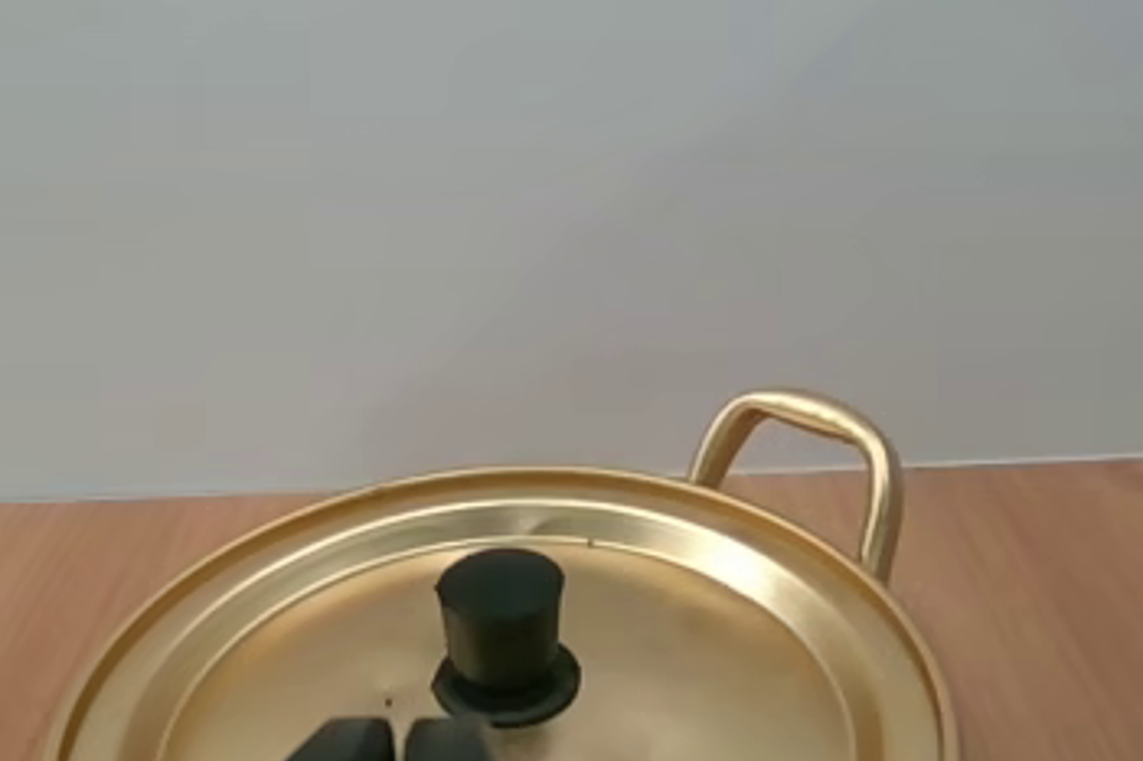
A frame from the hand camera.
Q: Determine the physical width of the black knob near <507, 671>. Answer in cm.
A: Around 1.9 cm across.
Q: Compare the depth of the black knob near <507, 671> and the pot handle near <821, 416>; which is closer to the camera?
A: the black knob
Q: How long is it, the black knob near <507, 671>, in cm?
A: Approximately 3.1 cm.
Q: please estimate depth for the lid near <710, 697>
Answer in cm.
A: I'd estimate 24.2 cm.
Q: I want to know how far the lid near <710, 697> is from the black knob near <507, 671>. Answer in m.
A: Close to 0.043 m.
